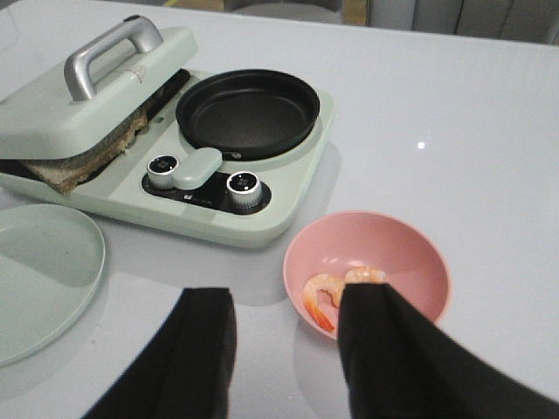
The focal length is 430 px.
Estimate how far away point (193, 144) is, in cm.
46.3
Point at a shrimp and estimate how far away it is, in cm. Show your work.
Location: (362, 274)
Endpoints: (346, 274), (385, 274)
Size in pixels = 385 − 346 = 39 px
Real size ≈ 3.6 cm
Depth = focal length × real size ÷ size in pixels = 430 × 3.6 ÷ 39 = 39.7 cm
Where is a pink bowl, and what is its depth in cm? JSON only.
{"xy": [344, 240], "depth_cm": 39.9}
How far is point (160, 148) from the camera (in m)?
0.47
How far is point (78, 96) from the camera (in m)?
0.40
